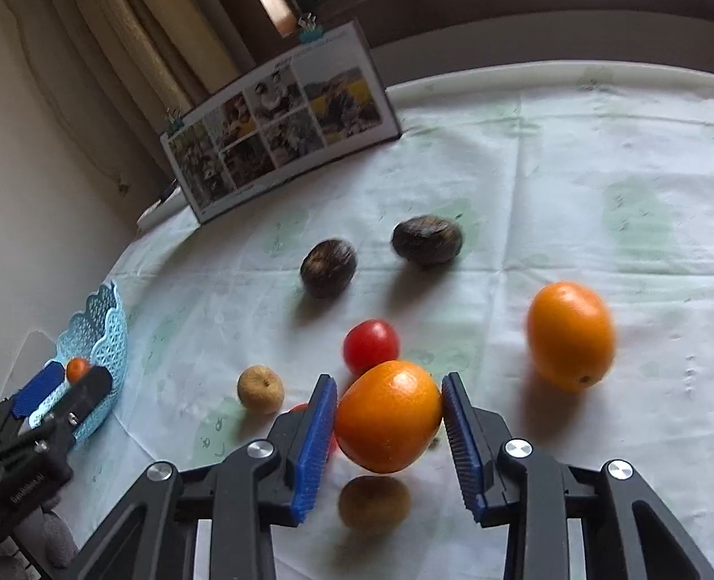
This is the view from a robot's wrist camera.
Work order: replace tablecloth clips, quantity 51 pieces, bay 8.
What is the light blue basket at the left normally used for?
Holding small items
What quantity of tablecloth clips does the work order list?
The work order lists 51 pieces.
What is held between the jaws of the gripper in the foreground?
The gripper is holding an oval orange fruit.
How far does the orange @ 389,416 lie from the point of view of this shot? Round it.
10 cm.
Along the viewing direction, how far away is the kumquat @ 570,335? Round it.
10 cm.
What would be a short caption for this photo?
Robot gripper among small fruits on a table
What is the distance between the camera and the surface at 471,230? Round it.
20 cm.
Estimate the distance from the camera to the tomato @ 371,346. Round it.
16 cm.
